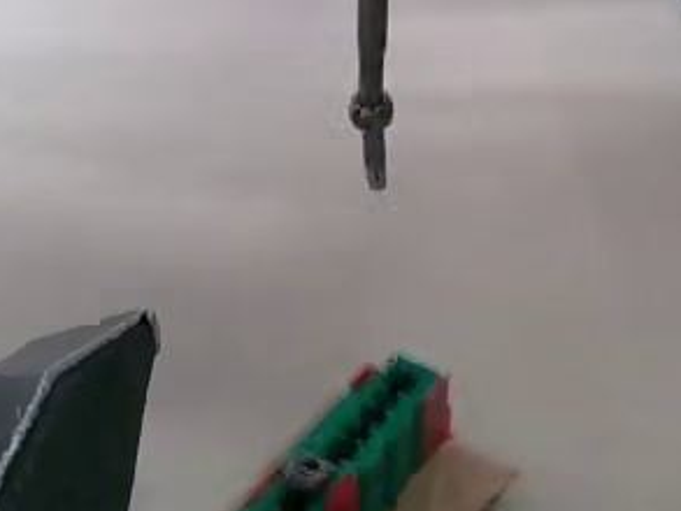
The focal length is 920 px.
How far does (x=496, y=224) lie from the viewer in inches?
7.10

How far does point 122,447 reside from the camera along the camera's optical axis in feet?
0.304

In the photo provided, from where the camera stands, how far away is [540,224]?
0.180 metres

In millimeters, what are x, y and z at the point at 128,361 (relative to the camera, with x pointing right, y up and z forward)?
(-22, -11, 96)

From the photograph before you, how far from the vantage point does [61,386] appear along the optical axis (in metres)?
0.079

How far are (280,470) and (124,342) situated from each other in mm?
32

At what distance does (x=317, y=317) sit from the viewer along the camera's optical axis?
0.519ft

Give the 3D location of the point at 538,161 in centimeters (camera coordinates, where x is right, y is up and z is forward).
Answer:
(4.4, 2.1, 20.1)

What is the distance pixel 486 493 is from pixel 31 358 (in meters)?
0.067

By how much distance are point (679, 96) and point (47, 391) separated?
0.194m

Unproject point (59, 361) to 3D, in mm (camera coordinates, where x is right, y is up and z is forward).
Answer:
(-25, -9, 82)

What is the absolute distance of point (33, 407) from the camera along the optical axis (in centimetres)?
7.4

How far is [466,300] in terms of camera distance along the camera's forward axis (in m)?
0.160

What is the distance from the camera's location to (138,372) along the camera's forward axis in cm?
9.8

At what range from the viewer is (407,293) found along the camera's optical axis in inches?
6.42
